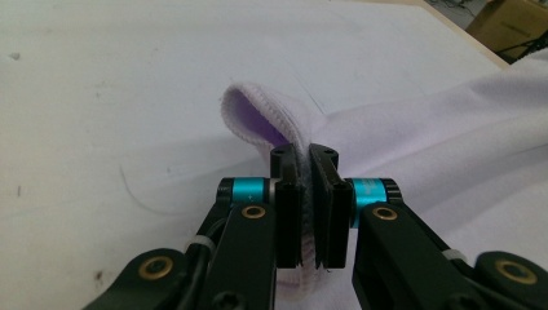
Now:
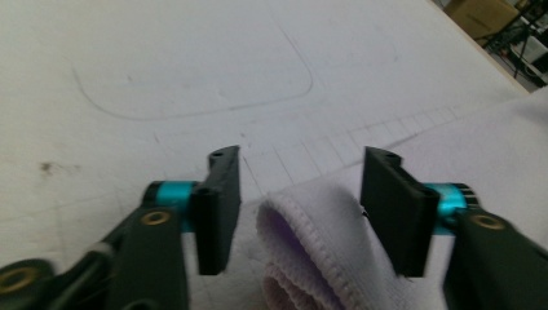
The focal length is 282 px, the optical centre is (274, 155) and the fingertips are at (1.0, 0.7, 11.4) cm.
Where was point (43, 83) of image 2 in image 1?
[95, 186]
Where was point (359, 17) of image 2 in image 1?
[385, 64]
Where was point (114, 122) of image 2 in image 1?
[156, 219]
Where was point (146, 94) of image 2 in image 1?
[184, 186]
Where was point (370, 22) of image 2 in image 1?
[396, 68]
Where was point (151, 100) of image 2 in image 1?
[189, 191]
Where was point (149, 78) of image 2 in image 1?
[186, 167]
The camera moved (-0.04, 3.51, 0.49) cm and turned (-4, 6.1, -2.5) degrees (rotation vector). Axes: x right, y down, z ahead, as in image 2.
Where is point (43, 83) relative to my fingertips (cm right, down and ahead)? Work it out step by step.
In image 1: (95, 186)
Lens distortion: small
With the camera's turn undone = (95, 186) rotated by (4, -6.1, 2.5) degrees = (50, 159)
Shift in y = 159 - 83 = 76 px
Pixels from centre = 159 - 155 = 4 px
Depth = (focal length * move down - pixels from centre * move ahead) / shift = (282 * 3.51 - 4 * 0.49) / 76 = (989.82 - 1.96) / 76 = 987.86 / 76 = 13.0 cm
Right of the camera ≈ -10.8 cm
Down from the camera ≈ -3.4 cm
From the fingertips = (right, down, depth) - fingertips = (-10.8, -3.4, 13.0) - (1.0, 0.7, 11.4) = (-11.8, -4.1, 1.6) cm
Is that point where the fingertips would close? no
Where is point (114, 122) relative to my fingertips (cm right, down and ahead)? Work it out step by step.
In image 1: (156, 219)
Lens distortion: small
With the camera's turn undone = (156, 219) rotated by (4, -6.1, 2.5) degrees = (118, 195)
Shift in y = 195 - 122 = 73 px
Pixels from centre = 195 - 155 = 40 px
Depth = (focal length * move down - pixels from centre * move ahead) / shift = (282 * 3.51 - 40 * 0.49) / 73 = (989.82 - 19.6) / 73 = 970.22 / 73 = 13.3 cm
Right of the camera = (x - centre x) * depth / focal length = (114 - 274) * 13.3 / 282 = -7.5 cm
Down from the camera = (y - centre y) * depth / focal length = (122 - 155) * 13.3 / 282 = -1.6 cm
From the fingertips = (right, down, depth) - fingertips = (-7.5, -1.6, 13.3) - (1.0, 0.7, 11.4) = (-8.5, -2.3, 1.9) cm
Is that point where the fingertips would close? no
